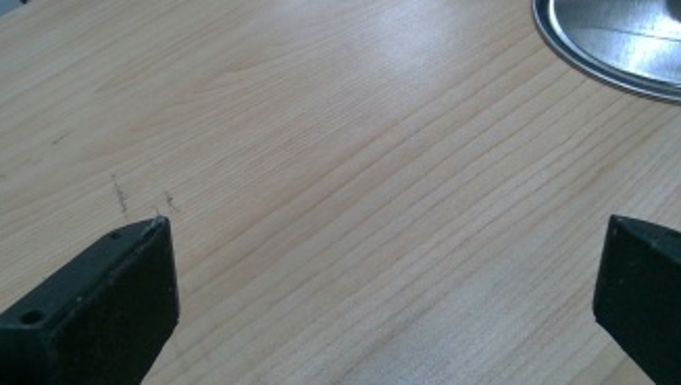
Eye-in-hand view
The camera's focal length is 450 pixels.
[INFO] point 567,53 distance from lens: 207 mm
[INFO] point 203,248 range from camera: 190 mm
[INFO] spatial distance point 23,161 to point 267,55: 151 mm
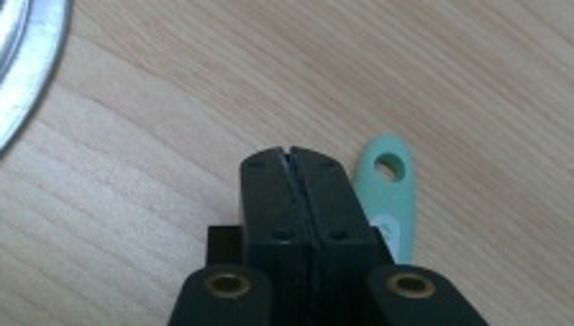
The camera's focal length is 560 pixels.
[INFO] point 401,127 distance from lens: 146 mm
[INFO] point 308,24 range from camera: 151 mm
[INFO] spatial distance point 142,50 to point 308,24: 45 mm
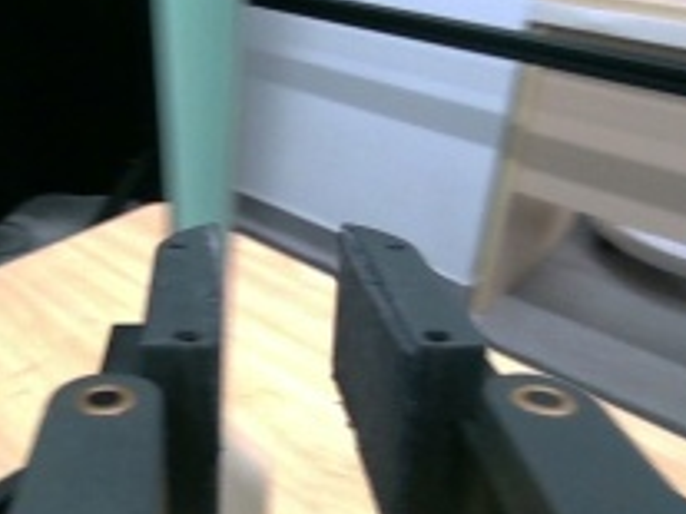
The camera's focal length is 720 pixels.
[INFO] point 561,220 distance from lens: 2050 mm
[INFO] point 535,333 range from camera: 1724 mm
[INFO] spatial distance point 581,147 to point 535,333: 445 mm
